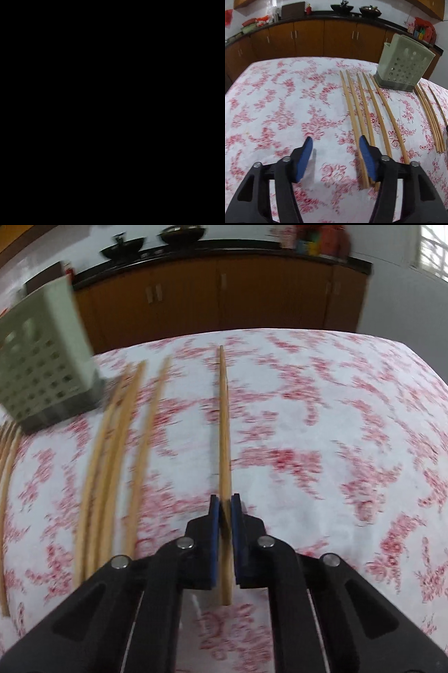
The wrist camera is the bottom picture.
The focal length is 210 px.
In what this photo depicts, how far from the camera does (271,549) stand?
0.074m

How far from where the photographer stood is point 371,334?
120.1 centimetres

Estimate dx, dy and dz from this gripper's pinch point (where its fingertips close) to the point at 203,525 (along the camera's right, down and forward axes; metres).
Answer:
(-0.011, -0.002, -0.035)

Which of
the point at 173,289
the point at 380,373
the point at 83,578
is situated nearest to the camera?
the point at 83,578

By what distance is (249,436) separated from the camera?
6.53 inches

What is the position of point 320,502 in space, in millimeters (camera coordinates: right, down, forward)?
(65, 36, 130)

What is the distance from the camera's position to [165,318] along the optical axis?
109.2 cm

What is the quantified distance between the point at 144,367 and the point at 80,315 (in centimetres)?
123.5

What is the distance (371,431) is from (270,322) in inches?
54.77

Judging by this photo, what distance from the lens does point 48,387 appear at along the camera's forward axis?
0.154m

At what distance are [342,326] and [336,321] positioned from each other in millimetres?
92

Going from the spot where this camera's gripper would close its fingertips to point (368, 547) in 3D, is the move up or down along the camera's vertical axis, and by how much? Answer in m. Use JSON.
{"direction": "down", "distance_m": 0.029}

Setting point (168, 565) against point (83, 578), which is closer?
point (168, 565)

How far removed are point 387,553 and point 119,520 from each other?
0.616 ft

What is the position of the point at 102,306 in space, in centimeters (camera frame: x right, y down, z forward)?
(-72.5, -84.4, 89.2)

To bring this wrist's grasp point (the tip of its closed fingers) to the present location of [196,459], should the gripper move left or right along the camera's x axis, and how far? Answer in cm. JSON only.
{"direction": "left", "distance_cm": 2.2}

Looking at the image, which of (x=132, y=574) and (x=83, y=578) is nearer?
(x=132, y=574)

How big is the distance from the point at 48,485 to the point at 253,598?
0.187 metres

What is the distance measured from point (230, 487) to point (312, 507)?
0.188ft

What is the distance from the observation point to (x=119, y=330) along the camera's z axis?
1.056m

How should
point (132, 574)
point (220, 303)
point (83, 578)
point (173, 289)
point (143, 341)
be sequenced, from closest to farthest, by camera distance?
point (132, 574) < point (83, 578) < point (173, 289) < point (220, 303) < point (143, 341)

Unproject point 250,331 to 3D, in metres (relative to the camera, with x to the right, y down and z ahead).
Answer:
(0.040, -0.178, 0.287)

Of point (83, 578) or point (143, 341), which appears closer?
point (83, 578)

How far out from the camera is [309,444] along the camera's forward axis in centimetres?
15.8

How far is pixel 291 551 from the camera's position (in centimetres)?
7.2

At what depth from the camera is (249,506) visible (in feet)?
0.432

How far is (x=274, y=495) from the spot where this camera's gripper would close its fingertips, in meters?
0.033
